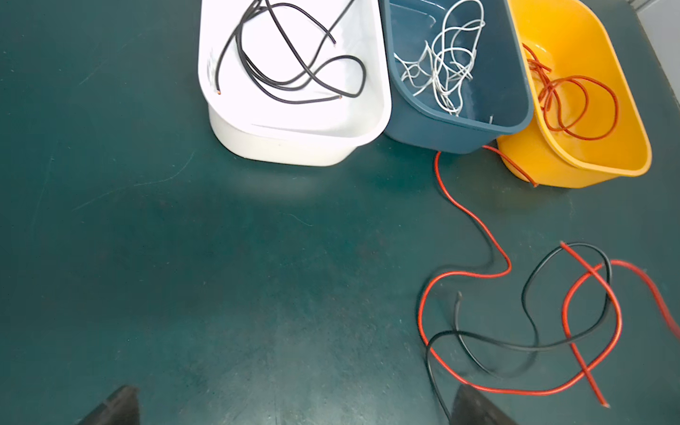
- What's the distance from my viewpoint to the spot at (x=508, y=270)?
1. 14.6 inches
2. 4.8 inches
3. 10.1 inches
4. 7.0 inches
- 1
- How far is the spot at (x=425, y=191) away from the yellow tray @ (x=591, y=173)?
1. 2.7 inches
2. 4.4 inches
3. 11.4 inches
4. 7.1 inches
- 4
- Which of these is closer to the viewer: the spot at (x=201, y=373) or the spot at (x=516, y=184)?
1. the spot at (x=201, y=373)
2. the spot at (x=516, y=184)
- 1
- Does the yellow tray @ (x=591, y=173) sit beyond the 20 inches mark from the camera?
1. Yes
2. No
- 2
